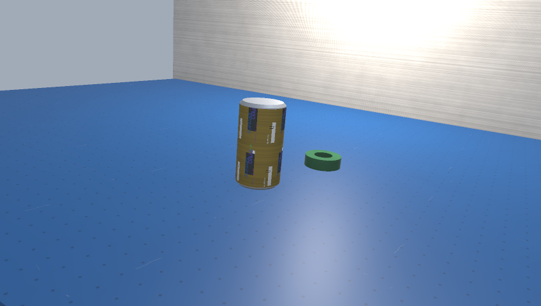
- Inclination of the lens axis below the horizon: 17 degrees
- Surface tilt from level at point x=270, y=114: 90 degrees
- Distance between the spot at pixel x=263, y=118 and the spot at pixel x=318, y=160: 0.17 meters
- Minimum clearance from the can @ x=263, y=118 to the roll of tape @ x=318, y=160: 0.09 meters
